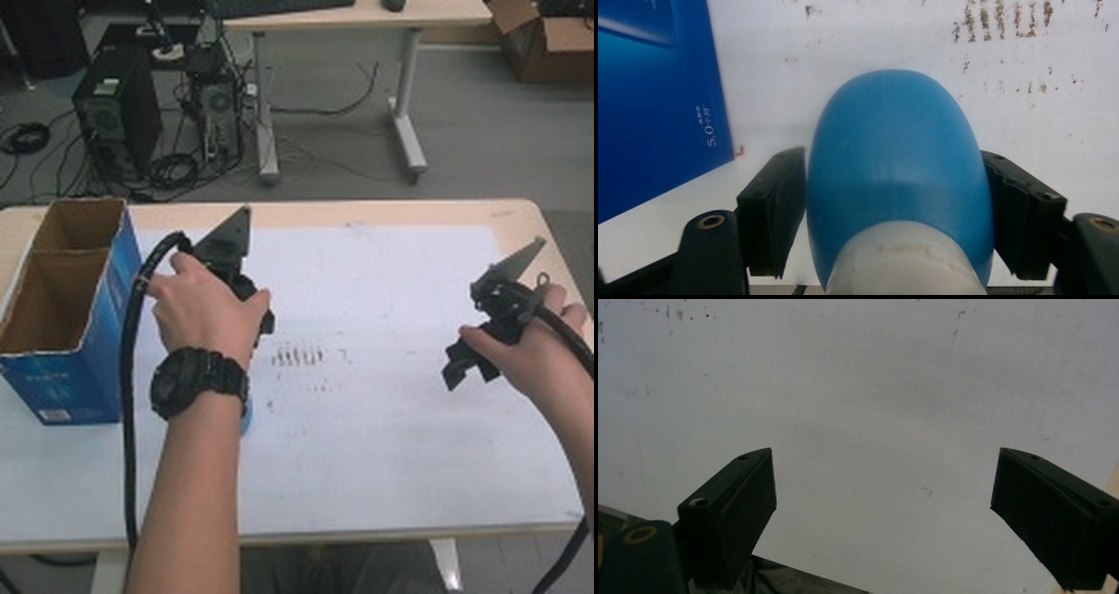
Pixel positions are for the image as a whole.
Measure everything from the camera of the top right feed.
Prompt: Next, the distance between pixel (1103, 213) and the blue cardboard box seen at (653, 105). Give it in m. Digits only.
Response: 0.353

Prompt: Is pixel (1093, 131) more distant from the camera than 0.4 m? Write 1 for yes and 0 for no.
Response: 0

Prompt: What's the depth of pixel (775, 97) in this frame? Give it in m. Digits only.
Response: 0.230

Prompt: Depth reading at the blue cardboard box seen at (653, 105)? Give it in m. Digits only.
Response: 0.162

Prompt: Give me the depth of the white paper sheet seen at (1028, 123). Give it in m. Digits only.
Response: 0.216

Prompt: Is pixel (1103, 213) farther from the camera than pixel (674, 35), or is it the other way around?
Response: pixel (1103, 213)

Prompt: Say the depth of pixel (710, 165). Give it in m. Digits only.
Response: 0.210

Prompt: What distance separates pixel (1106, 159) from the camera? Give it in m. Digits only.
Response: 0.217

